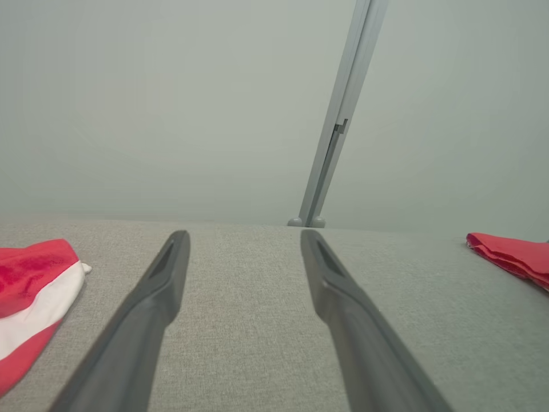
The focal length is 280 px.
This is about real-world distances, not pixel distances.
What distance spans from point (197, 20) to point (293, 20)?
0.19 m

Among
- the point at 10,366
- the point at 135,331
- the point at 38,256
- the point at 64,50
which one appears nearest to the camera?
the point at 135,331

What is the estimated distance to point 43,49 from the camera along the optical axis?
0.45m

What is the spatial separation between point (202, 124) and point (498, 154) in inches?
33.29

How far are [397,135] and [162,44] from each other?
0.59 meters

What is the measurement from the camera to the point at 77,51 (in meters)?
0.47

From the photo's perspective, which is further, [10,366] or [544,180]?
[544,180]

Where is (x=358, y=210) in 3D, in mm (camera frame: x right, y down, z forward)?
(237, 13, 834)

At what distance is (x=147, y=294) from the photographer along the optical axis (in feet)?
0.23

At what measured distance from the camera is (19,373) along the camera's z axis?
0.16 m

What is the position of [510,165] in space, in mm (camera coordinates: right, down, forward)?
(708, -121, 883)

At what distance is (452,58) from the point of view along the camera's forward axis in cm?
68.0

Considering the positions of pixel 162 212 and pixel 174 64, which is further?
pixel 162 212

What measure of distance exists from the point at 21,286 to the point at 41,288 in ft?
0.05

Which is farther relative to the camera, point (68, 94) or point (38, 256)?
point (68, 94)

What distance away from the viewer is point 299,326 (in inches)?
9.77

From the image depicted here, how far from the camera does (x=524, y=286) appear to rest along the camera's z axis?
0.40 m

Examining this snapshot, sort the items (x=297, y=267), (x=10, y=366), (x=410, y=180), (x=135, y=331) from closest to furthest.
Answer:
(x=135, y=331)
(x=10, y=366)
(x=297, y=267)
(x=410, y=180)

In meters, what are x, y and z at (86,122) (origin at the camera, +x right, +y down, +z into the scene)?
(-0.374, -0.166, 0.528)

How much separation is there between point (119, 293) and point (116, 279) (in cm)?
2.1

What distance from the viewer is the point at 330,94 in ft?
2.12

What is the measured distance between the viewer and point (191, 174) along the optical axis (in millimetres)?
640

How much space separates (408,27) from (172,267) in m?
0.75
